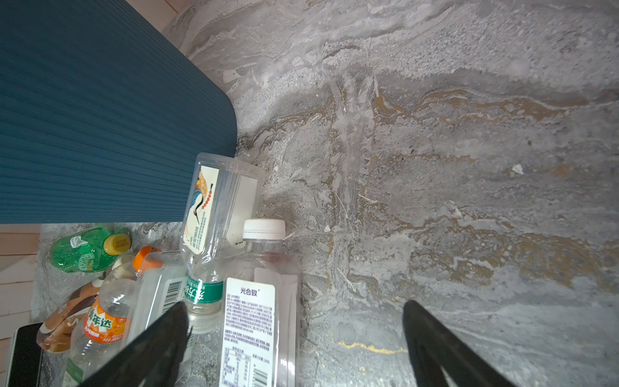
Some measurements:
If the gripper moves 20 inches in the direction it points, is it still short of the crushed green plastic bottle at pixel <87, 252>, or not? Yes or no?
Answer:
no
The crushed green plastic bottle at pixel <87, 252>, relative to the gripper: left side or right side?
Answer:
left
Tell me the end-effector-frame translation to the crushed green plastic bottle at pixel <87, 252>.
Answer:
13.3 inches to the left, 6.2 inches down and 8.5 inches forward
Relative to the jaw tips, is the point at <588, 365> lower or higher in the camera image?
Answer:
lower
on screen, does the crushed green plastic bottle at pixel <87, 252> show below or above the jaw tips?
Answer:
above
